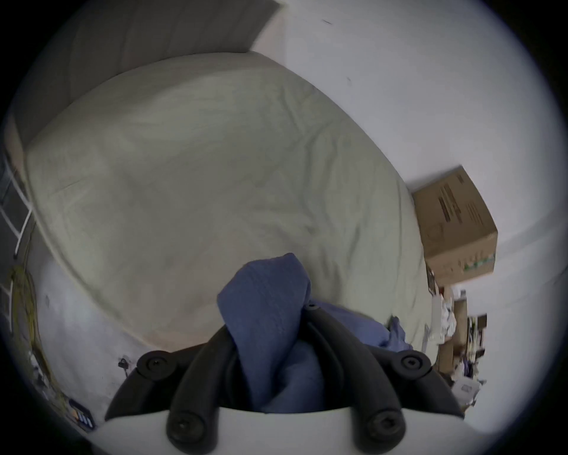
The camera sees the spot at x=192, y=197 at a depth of 211 mm.
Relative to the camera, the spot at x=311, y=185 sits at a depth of 344 mm.
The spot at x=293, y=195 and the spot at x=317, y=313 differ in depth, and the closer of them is the spot at x=317, y=313.
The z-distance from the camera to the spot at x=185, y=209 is 201 mm.
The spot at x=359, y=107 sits 783 mm from the camera.
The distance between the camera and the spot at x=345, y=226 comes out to 355 mm.
